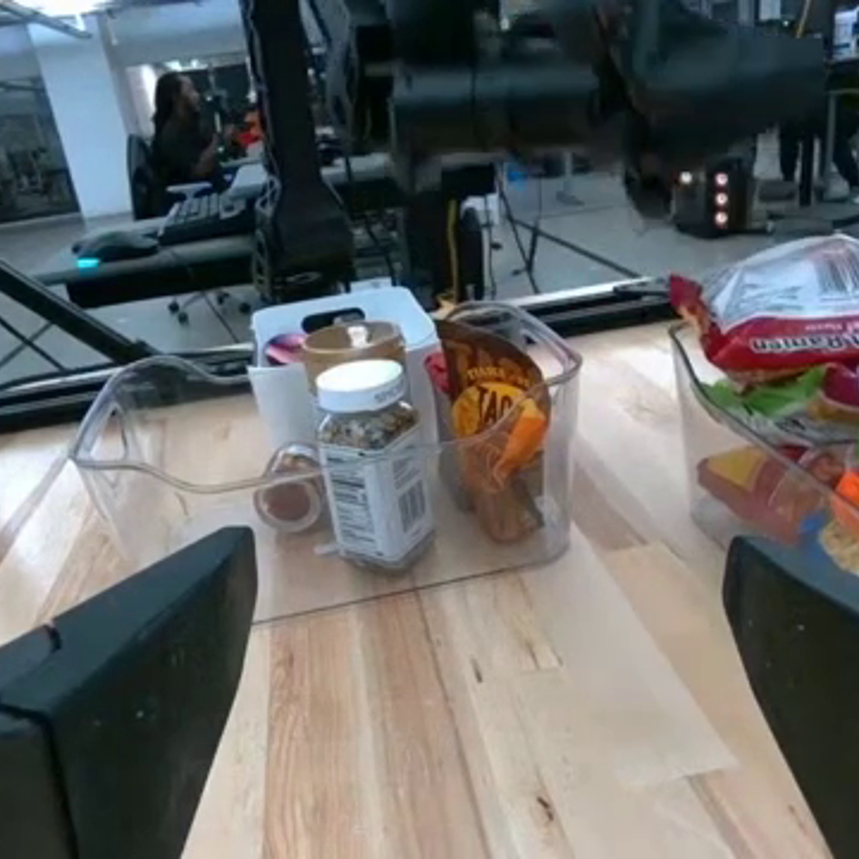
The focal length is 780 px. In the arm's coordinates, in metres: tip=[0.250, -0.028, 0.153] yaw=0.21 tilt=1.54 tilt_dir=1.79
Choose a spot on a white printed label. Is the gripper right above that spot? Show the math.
White printed label: at (378, 492)
Spot straight below the gripper: below the image
Error right in the image ≈ -0.049 m
Error up in the image ≈ 0.255 m
Image right, in the arm's axes = (cos(yaw), sin(yaw)) = (cos(0.21), sin(0.21)) = (0.978, 0.208)
Image up, in the arm's axes = (-sin(yaw), cos(yaw)) = (-0.208, 0.978)
Move = error right × image right + error up × image up = -0.049 × (0.978, 0.208) + 0.255 × (-0.208, 0.978) = (-0.101, 0.239) m
Goal = tip + move = (0.250, -0.028) + (-0.101, 0.239) = (0.149, 0.211) m
Length of the move = √((-0.101)² + 0.239²) = 0.259 m
Lined up (within 0.02 m)? 0.259 ≥ 0.02, so no
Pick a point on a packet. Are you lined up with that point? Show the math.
Packet: at (822, 301)
Spot straight below the gripper: below the image
Error right in the image ≈ 0.164 m
Error up in the image ≈ 0.251 m
Image right, in the arm's axes = (cos(yaw), sin(yaw)) = (cos(0.21), sin(0.21)) = (0.978, 0.208)
Image up, in the arm's axes = (-sin(yaw), cos(yaw)) = (-0.208, 0.978)
Move = error right × image right + error up × image up = 0.164 × (0.978, 0.208) + 0.251 × (-0.208, 0.978) = (0.108, 0.280) m
Goal = tip + move = (0.250, -0.028) + (0.108, 0.280) = (0.358, 0.252) m
Length of the move = √(0.108² + 0.280²) = 0.300 m
Lined up (within 0.02 m)? 0.300 ≥ 0.02, so no
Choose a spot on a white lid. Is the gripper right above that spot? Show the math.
White lid: at (361, 385)
Spot straight below the gripper: below the image
Error right in the image ≈ -0.051 m
Error up in the image ≈ 0.270 m
Image right, in the arm's axes = (cos(yaw), sin(yaw)) = (cos(0.21), sin(0.21)) = (0.978, 0.208)
Image up, in the arm's axes = (-sin(yaw), cos(yaw)) = (-0.208, 0.978)
Move = error right × image right + error up × image up = -0.051 × (0.978, 0.208) + 0.270 × (-0.208, 0.978) = (-0.106, 0.253) m
Goal = tip + move = (0.250, -0.028) + (-0.106, 0.253) = (0.144, 0.225) m
Length of the move = √((-0.106)² + 0.253²) = 0.274 m
Lined up (within 0.02 m)? 0.274 ≥ 0.02, so no
